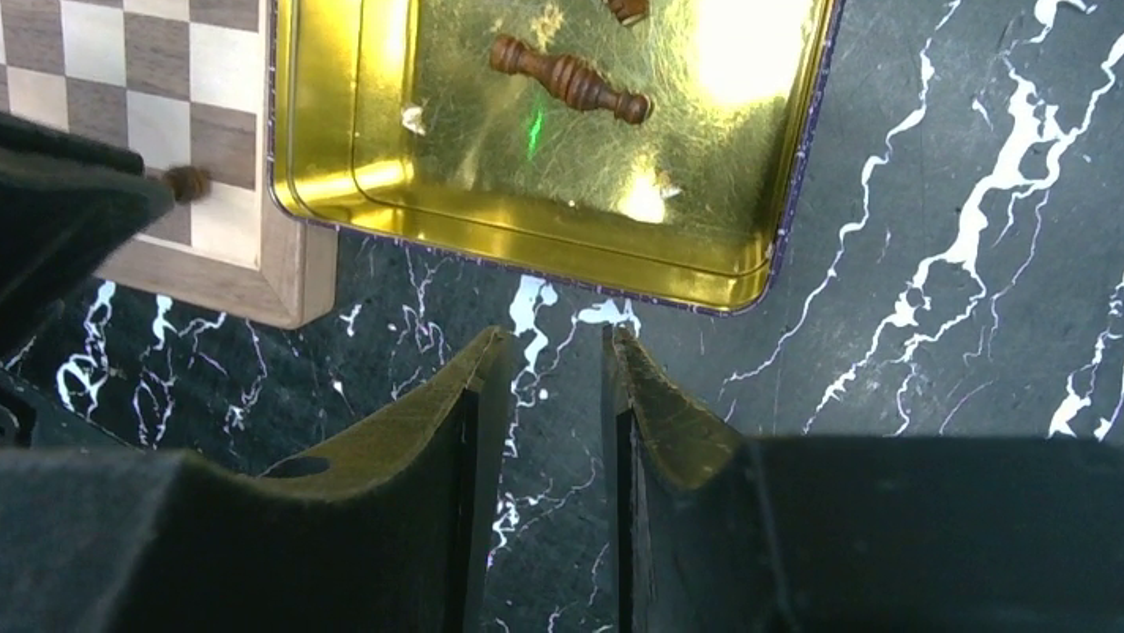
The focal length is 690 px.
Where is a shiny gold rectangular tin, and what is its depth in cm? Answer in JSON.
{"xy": [434, 155], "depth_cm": 26.8}
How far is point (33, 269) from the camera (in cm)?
20.1
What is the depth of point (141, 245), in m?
0.289
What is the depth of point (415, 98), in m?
0.264
